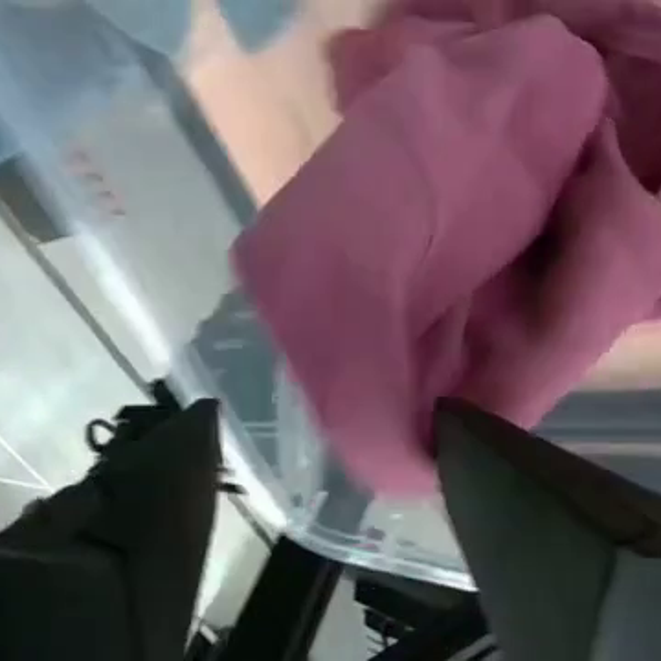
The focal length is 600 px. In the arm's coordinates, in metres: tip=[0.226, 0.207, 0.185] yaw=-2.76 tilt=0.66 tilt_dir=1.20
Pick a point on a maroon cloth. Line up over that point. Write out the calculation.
Maroon cloth: pixel (489, 239)
Where the gripper would land: (390, 342)
Error right in the picture ≈ 0.010 m
Error up in the picture ≈ 0.004 m
Picture right, in the arm's axes = (cos(yaw), sin(yaw)) = (cos(-2.76), sin(-2.76)) = (-0.928, -0.372)
Picture up, in the arm's axes = (-sin(yaw), cos(yaw)) = (0.372, -0.928)
Move = error right × picture right + error up × picture up = 0.010 × (-0.928, -0.372) + 0.004 × (0.372, -0.928) = (-0.008, -0.007) m
New position = tip + move = (0.226, 0.207) + (-0.008, -0.007) = (0.218, 0.200) m
Distance to move = √((-0.008)² + (-0.007)²) = 0.011 m
Already lined up (within 0.02 m)? 0.011 < 0.02, so yes
